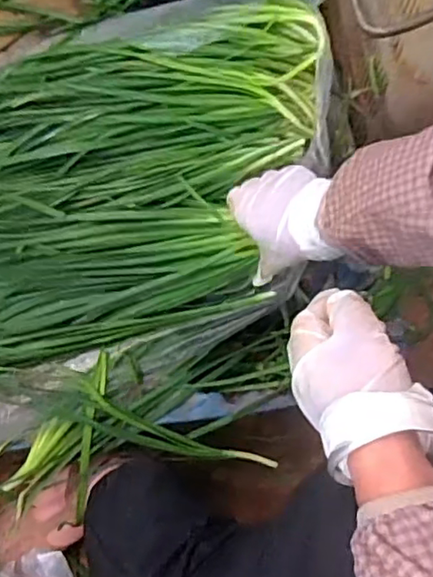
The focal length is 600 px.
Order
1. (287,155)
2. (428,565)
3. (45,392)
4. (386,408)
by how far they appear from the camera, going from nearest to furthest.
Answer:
(428,565) < (386,408) < (45,392) < (287,155)

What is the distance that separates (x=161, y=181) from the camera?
0.60 metres

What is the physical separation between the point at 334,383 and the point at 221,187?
32.5 centimetres

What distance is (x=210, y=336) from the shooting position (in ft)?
1.96

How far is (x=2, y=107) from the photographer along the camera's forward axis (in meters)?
0.60

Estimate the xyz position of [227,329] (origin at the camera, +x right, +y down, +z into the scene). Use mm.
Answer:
(9, 43, 602)

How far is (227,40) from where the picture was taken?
23.53 inches

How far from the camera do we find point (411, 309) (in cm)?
76.0

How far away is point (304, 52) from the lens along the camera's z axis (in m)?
0.60

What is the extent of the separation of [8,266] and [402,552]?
0.45 m

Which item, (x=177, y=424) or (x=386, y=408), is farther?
(x=177, y=424)

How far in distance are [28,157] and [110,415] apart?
0.873ft

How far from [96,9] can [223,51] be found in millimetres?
230

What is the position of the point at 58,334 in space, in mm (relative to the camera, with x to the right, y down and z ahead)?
(-155, 46, 573)

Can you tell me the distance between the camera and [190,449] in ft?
1.92

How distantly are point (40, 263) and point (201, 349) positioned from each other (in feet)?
0.59

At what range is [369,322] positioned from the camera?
355 millimetres

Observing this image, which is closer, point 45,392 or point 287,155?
point 45,392

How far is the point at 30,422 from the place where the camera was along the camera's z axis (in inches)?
21.43

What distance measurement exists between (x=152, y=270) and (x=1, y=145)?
19.7 cm

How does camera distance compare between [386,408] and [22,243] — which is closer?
[386,408]

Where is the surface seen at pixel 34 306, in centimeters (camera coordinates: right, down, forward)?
(-18.0, 1.9, 57.8)

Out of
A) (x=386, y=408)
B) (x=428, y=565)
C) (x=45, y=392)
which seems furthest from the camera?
(x=45, y=392)
